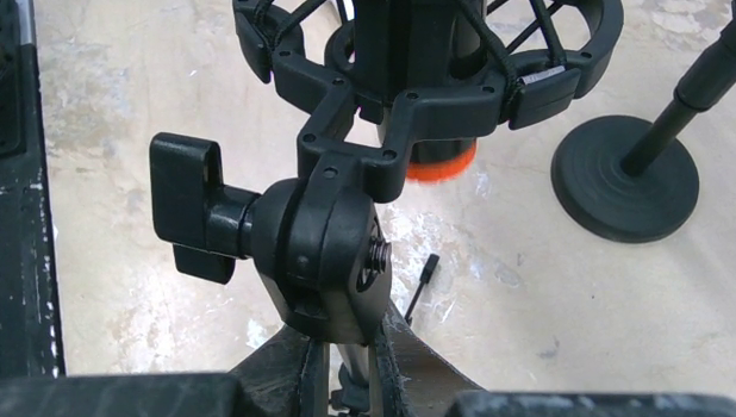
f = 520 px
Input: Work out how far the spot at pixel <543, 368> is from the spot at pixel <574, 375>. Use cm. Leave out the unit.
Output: 2.1
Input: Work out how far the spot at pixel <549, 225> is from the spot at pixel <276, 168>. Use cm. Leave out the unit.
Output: 22.5
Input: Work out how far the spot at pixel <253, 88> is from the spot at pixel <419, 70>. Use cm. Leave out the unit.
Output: 37.5
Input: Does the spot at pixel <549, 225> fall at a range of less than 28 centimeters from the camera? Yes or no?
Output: no
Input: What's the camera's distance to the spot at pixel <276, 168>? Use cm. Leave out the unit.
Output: 43.6
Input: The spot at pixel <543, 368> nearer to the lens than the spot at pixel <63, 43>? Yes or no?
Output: yes
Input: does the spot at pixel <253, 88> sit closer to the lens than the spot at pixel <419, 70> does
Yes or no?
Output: no
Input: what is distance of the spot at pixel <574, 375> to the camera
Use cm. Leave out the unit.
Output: 35.7
